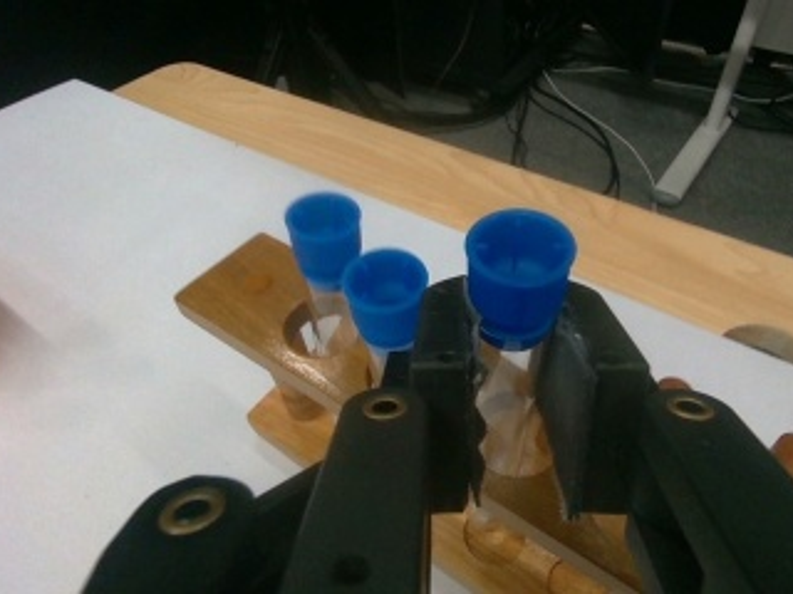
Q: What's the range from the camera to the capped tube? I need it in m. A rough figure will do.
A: 0.07
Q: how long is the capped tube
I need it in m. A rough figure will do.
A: 0.02
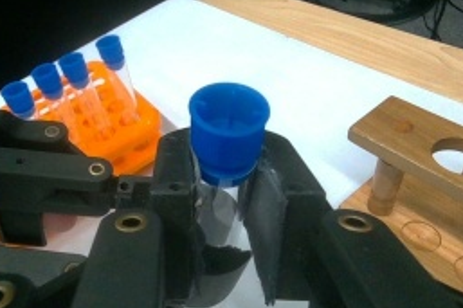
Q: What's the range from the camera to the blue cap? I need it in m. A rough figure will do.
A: 0.07
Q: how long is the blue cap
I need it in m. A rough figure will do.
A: 0.02
